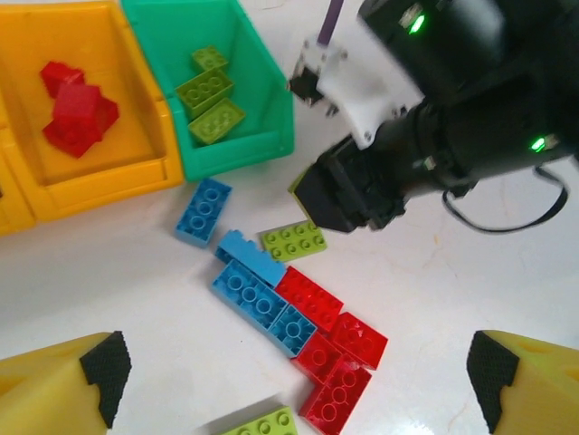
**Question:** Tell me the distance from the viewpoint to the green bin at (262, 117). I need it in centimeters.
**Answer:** around 39 cm

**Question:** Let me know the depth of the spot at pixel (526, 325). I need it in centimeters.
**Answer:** around 41 cm

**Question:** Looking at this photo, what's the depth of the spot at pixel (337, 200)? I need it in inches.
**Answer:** around 11 in

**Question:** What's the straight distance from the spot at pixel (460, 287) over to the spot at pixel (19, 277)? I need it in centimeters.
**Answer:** around 43 cm

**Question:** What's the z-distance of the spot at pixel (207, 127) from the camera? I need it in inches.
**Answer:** around 15 in

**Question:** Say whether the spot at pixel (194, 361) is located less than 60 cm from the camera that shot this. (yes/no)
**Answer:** yes

